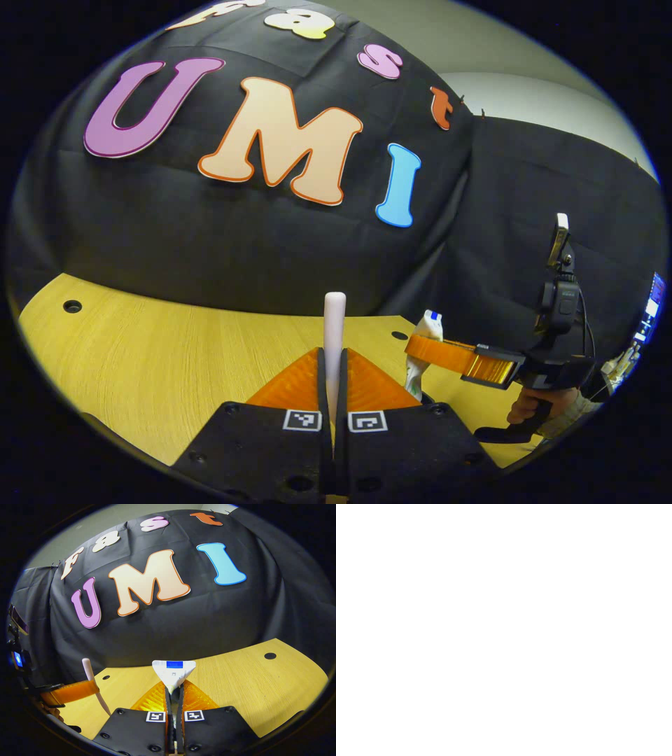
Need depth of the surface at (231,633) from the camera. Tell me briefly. That's 18.9 inches.
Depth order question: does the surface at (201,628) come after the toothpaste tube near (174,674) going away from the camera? yes
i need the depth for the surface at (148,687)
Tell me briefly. Depth: 15.0 inches.
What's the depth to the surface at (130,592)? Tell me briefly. It's roughly 21.1 inches from the lens.
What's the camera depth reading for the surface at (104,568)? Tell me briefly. The camera is 20.8 inches from the surface at (104,568).
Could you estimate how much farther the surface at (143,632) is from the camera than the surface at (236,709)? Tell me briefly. 16.0 inches.
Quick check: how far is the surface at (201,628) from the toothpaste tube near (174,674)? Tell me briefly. I get 17.0 inches.
